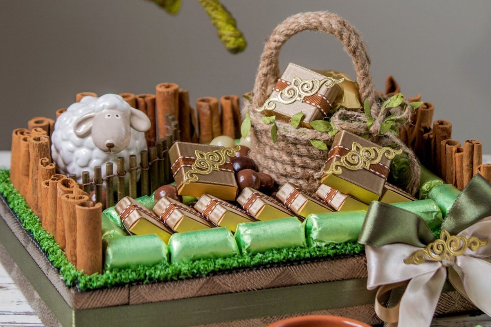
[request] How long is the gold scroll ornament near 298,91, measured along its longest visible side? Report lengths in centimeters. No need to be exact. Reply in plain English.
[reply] The estimate for the length of the gold scroll ornament near 298,91 is 9 centimeters.
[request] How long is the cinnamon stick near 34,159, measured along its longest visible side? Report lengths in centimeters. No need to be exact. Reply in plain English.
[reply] The estimate for the length of the cinnamon stick near 34,159 is 7 centimeters.
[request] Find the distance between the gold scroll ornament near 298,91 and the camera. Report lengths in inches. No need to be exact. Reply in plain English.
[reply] In camera coordinates, the gold scroll ornament near 298,91 has a depth of 38 inches.
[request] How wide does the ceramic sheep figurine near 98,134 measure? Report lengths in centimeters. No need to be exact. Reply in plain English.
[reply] The span of the ceramic sheep figurine near 98,134 from edge to edge is 8 centimeters.
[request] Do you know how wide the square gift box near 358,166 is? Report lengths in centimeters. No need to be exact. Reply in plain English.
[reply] A grasp on the square gift box near 358,166 requires a jaw opening of about 6 centimeters.
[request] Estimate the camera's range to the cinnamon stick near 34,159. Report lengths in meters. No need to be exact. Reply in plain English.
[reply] The cinnamon stick near 34,159 appears at a camera distance of 0.94 meters.
